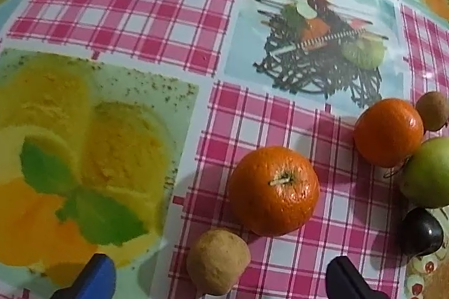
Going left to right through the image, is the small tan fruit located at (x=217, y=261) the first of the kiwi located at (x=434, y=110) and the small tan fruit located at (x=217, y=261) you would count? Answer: yes
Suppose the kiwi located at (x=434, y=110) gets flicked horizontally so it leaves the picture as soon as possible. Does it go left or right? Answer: right
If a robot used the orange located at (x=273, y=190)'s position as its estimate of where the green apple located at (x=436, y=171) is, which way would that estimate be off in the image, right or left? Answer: left
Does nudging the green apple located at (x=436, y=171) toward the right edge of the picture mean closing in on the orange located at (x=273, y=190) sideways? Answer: no
